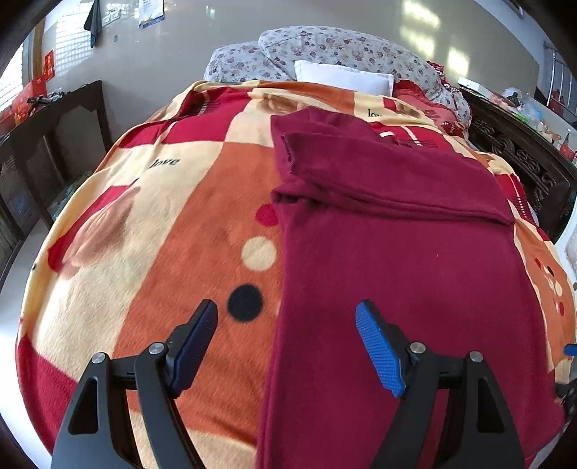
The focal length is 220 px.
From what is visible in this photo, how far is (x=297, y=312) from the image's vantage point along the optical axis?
15.6 cm

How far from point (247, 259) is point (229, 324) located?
0.198ft

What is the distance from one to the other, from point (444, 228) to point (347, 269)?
0.488 ft

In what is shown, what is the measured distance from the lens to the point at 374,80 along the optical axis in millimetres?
649

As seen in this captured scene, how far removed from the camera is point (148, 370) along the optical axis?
5.4 cm

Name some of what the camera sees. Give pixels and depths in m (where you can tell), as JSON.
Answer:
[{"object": "flowered quilt", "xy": [343, 47]}, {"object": "white pillow", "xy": [344, 77], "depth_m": 0.646}, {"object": "dark red garment", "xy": [397, 259], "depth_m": 0.193}]

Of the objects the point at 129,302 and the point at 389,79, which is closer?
the point at 129,302

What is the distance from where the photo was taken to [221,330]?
14.8 centimetres

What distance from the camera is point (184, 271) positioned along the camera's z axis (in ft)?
0.563

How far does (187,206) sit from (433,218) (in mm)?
284

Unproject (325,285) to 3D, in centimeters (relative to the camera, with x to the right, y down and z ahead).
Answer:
(3.1, 3.4, 17.2)

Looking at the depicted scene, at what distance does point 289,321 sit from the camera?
0.494ft

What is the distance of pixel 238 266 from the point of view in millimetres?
186

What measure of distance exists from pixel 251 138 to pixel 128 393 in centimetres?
32.4

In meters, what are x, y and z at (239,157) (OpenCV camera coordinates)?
(-0.062, -0.113, 0.272)

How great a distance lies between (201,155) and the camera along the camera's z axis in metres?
0.269

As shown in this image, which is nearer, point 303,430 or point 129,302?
point 303,430

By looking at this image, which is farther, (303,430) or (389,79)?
(389,79)
